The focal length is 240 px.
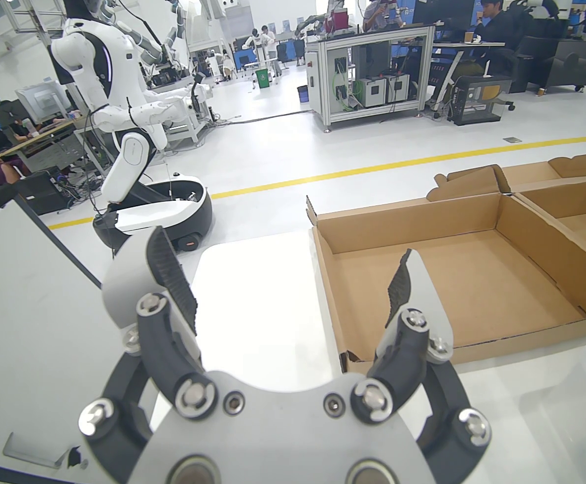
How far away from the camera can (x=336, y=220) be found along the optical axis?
15.80 inches

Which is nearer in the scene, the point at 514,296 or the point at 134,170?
the point at 514,296

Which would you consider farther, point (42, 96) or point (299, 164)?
point (42, 96)

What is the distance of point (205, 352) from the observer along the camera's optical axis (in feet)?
1.064

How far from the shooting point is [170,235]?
4.805 feet

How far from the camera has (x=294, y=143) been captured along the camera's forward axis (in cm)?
278.1

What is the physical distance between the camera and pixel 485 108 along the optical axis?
243.5 centimetres

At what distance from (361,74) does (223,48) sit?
5.435m

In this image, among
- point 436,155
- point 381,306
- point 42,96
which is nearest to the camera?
point 381,306

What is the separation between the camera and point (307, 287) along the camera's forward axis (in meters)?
0.388

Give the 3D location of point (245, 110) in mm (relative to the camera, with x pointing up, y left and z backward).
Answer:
(2509, 908, -4381)

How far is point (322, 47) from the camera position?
7.738 feet

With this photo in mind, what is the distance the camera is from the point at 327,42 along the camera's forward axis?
7.672 ft

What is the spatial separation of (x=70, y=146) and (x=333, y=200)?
11.736ft

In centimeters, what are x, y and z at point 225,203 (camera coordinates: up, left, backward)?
(33.4, 58.1, -202.0)

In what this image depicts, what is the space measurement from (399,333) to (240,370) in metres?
0.280

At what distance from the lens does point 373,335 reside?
0.300 metres

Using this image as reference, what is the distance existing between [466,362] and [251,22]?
26.525 feet

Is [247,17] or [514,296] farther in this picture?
[247,17]

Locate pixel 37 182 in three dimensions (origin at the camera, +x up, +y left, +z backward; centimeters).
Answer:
(63.9, 273.9, -223.8)

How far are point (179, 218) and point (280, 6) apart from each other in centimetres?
680.2

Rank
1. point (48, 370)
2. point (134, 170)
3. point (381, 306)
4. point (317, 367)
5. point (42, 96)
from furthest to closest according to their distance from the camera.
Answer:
point (42, 96), point (134, 170), point (48, 370), point (381, 306), point (317, 367)

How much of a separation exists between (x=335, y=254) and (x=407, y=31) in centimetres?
314.2
